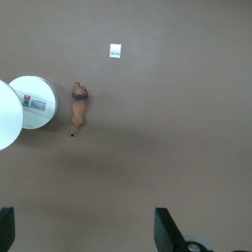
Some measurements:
- How far is the lion statue at [80, 105] from me, looking through this camera?
- 49.8 cm
- To get my fingers lined up with the lion statue at [80, 105], which way and how far do I move sideways?
- 3.2 cm to the left
- For the gripper to line up with the lion statue at [80, 105], what vertical move in the gripper frame is needed?
- 7.0 cm up
